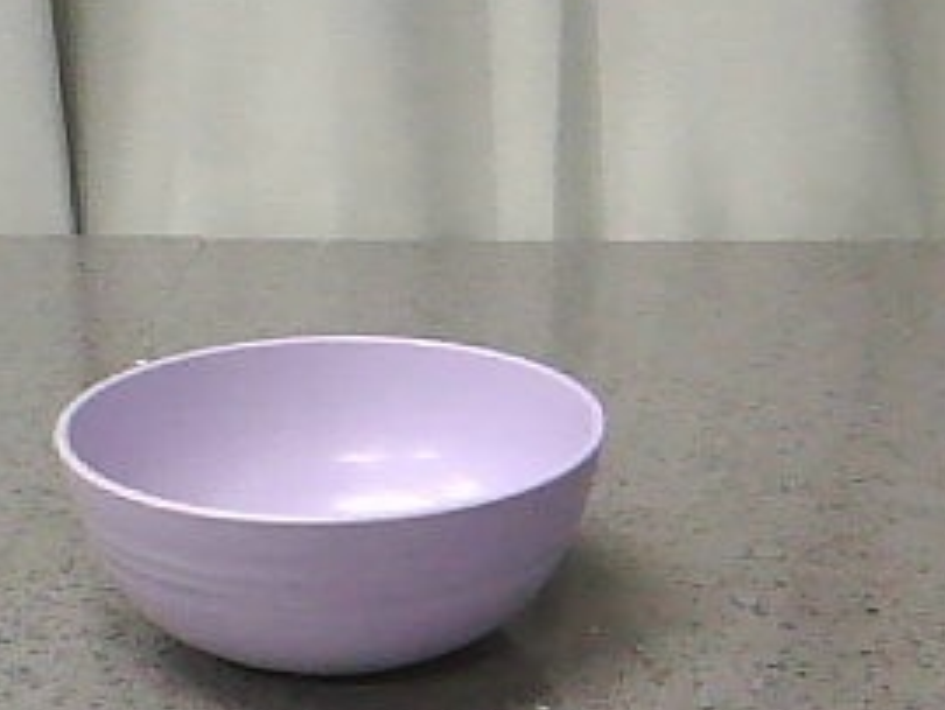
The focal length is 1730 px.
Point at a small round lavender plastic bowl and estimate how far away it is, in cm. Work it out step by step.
Pixel: (334, 547)
Edge pixels: (78, 505), (582, 505)
Span in the image = 582 − 78 = 504 px
Physical span ≈ 11.5 cm
Distance from the camera = focal length × physical span / span in the image = 1730 × 11.5 / 504 = 39.5 cm
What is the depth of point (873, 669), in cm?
42.7
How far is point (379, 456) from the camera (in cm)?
48.1
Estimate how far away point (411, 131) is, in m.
0.843
